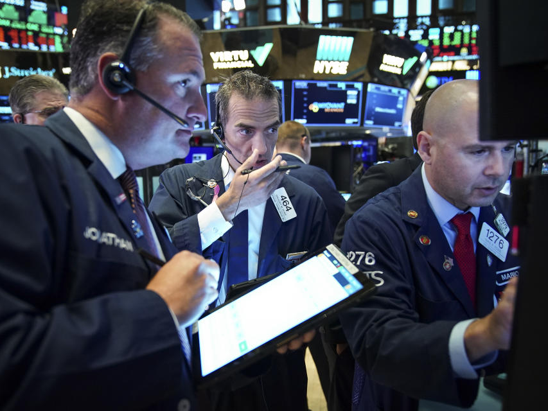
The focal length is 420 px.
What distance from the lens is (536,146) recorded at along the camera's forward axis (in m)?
4.38

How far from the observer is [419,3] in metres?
11.7

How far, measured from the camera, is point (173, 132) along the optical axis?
103cm

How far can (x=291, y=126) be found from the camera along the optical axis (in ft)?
10.6

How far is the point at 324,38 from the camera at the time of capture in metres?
5.57

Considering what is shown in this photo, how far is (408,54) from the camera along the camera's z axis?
19.9 feet

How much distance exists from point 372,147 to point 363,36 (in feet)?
4.95

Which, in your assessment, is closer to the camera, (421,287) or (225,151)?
(421,287)

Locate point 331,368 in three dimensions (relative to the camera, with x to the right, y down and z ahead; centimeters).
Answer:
(28, 78, 202)

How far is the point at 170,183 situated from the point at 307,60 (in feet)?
14.0

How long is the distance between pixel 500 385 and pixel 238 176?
1046 millimetres

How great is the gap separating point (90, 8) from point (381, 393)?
4.09ft

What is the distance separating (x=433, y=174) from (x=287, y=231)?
2.08 feet

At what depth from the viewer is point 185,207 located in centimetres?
180

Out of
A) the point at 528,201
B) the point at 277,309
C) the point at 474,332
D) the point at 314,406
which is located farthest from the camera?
the point at 314,406

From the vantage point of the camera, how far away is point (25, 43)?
823cm

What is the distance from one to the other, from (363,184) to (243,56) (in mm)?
4019

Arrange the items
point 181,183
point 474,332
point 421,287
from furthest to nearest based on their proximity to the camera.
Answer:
1. point 181,183
2. point 421,287
3. point 474,332

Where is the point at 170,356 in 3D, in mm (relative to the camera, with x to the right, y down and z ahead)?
(-186, 272, 764)

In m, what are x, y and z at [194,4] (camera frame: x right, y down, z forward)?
(-0.57, -1.43, 3.03)

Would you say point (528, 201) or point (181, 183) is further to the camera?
point (181, 183)

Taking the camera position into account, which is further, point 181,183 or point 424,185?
point 181,183

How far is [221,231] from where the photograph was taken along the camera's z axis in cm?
157
